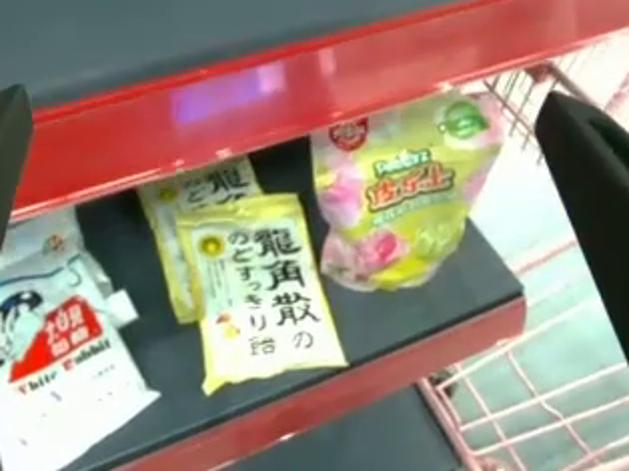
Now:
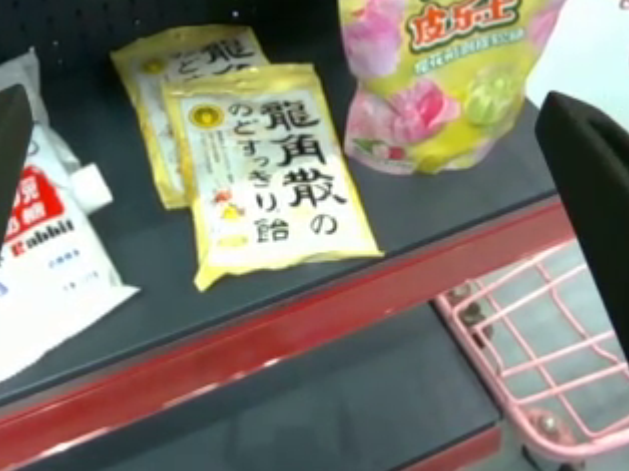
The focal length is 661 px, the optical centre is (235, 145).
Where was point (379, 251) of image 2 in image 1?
[345, 362]
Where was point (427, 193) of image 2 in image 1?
[386, 310]
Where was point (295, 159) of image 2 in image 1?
[281, 284]
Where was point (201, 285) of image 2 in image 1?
[207, 391]
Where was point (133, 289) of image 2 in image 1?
[156, 394]
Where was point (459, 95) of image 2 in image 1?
[409, 237]
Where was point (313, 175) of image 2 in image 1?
[295, 298]
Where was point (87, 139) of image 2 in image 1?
[116, 263]
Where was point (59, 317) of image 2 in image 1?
[100, 419]
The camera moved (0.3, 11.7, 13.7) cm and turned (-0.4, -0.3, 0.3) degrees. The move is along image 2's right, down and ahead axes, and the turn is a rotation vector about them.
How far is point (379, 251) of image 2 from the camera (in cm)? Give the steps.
Match in image 1: (345, 362)
Lens distortion: small
Corrected for the turn = (345, 362) rotated by (0.4, 0.3, -0.3) degrees = (349, 357)
Shift in y = 357 − 251 = 106 px
Pixels from centre = 357 − 145 = 212 px
Depth = (focal length × move down − pixels from centre × move ahead) / shift = (661 × 11.7 − 212 × 13.7) / 106 = (7733.7 − 2904.4) / 106 = 4829.3 / 106 = 45.6 cm
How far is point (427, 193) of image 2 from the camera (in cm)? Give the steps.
Match in image 1: (386, 310)
Lens distortion: small
Corrected for the turn = (386, 310) rotated by (0.4, 0.3, -0.3) degrees = (390, 305)
Shift in y = 305 − 193 = 112 px
Pixels from centre = 305 − 145 = 160 px
Depth = (focal length × move down − pixels from centre × move ahead) / shift = (661 × 11.7 − 160 × 13.7) / 112 = (7733.7 − 2192) / 112 = 5541.7 / 112 = 49.5 cm
